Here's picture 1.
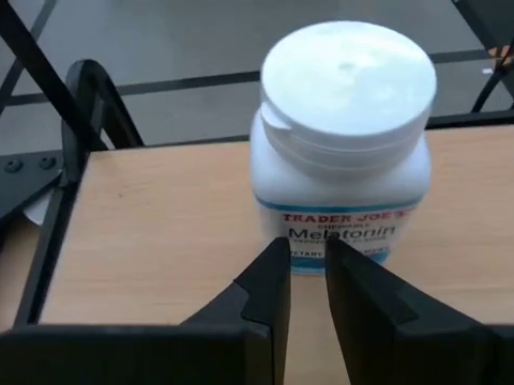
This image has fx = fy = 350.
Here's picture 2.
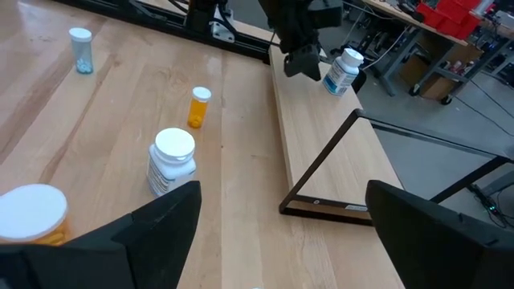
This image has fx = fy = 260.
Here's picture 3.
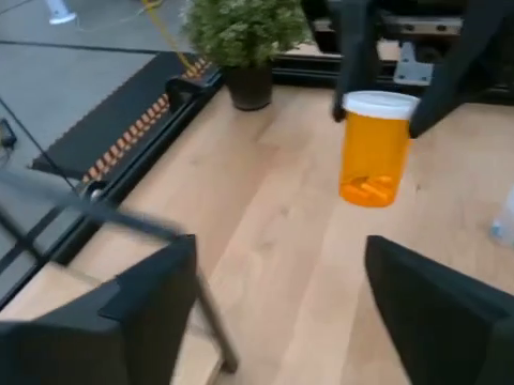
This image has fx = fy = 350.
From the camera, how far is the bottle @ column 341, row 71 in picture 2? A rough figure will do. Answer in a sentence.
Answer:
The depth is 52 cm.
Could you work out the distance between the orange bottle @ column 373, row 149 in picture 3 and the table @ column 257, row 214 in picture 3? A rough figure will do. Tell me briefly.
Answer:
Roughly 21 cm in a straight line.
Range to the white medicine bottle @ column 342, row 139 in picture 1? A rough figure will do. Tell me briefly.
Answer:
7 cm.
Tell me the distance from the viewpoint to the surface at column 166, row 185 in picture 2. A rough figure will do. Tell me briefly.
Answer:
27 cm.
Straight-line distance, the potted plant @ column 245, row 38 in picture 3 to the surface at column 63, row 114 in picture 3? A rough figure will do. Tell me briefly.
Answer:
Roughly 228 cm.
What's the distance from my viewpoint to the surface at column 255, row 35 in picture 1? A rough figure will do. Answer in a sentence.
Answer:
I'd say 170 cm.
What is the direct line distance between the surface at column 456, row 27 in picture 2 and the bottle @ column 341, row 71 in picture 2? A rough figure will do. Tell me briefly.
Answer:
~276 cm
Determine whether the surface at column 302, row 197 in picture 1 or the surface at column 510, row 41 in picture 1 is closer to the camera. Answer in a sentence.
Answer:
The closer one is the surface at column 302, row 197 in picture 1.
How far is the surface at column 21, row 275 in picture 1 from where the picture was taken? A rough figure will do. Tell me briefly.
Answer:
19 cm from the camera.
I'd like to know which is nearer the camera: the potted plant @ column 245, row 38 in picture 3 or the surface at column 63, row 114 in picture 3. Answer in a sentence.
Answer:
The potted plant @ column 245, row 38 in picture 3 is nearer.
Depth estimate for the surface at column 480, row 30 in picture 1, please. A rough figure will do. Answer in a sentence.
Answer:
I'd estimate 157 cm.
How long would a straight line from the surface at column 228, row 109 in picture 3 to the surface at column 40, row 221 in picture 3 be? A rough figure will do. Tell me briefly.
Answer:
About 144 cm apart.
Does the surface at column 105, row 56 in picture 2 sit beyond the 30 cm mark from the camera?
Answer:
Yes
